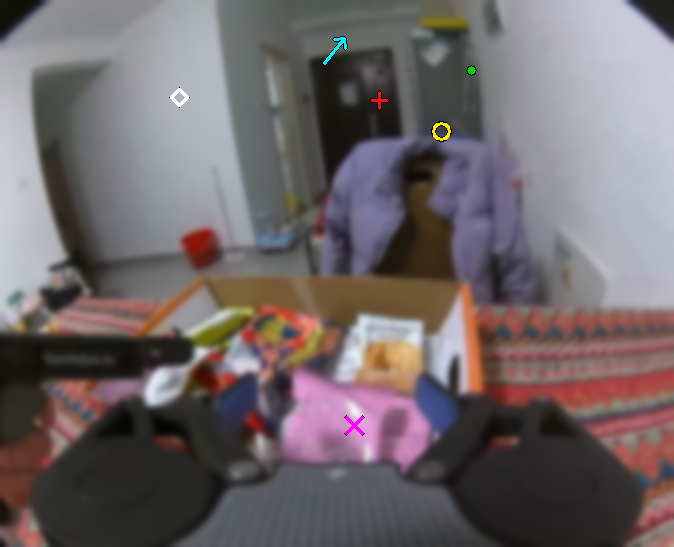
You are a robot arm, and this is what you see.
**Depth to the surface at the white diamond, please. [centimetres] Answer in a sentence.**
The camera is separated from the surface at the white diamond by 200 cm.

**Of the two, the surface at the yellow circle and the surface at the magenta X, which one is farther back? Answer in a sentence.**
Comparing how far the surface at the yellow circle and the surface at the magenta X are from the camera, the farther is the surface at the yellow circle.

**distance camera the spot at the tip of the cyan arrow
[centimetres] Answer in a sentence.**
The spot at the tip of the cyan arrow sits 312 cm from the camera.

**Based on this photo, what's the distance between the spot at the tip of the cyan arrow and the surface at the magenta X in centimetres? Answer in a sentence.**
distance from the spot at the tip of the cyan arrow to the surface at the magenta X is roughly 472 cm

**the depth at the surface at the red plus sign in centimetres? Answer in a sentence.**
The depth of the surface at the red plus sign is 360 cm.

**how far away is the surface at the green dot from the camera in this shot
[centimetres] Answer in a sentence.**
From where the picture was taken, the surface at the green dot is about 184 cm away.

